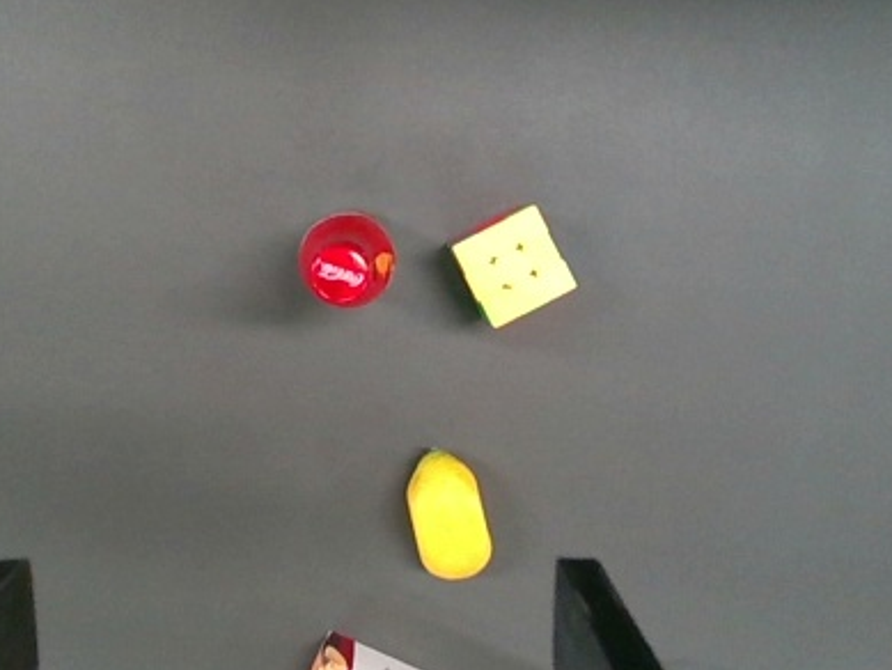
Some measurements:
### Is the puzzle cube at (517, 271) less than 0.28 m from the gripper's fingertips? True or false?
false

